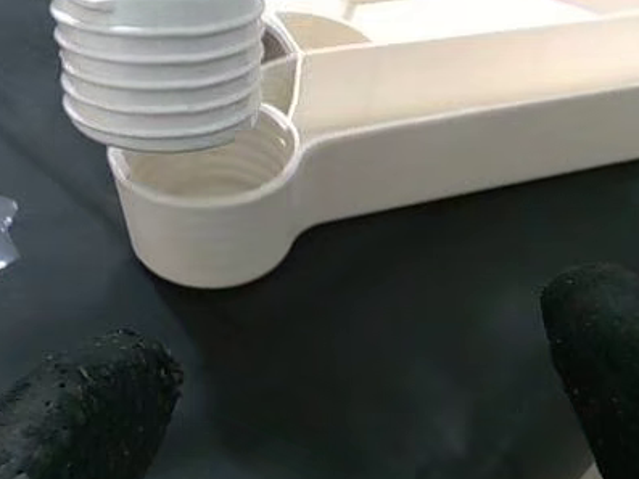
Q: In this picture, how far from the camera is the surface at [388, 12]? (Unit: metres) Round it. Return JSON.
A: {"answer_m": 0.38}
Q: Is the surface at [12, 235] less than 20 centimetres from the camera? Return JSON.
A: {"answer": false}
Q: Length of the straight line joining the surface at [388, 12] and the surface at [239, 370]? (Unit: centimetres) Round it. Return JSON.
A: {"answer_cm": 24}
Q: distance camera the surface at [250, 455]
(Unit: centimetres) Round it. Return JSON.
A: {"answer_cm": 20}
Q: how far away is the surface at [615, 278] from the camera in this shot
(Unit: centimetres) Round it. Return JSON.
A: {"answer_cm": 9}
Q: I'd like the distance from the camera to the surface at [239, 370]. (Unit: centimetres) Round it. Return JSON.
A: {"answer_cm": 22}
